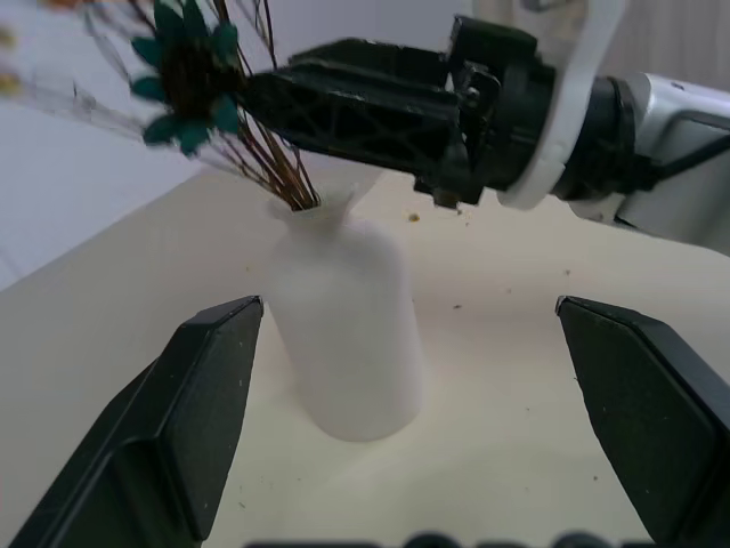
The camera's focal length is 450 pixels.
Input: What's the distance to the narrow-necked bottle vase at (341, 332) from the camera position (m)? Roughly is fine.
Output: 0.23 meters
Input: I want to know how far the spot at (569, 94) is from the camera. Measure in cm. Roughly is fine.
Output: 15 centimeters
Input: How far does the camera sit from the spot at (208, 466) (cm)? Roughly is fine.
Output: 7 centimeters
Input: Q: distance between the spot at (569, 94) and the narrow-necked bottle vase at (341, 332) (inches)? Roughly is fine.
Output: 6 inches
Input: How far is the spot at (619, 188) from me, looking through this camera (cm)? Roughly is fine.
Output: 17 centimeters
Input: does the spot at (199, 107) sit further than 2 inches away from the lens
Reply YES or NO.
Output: YES
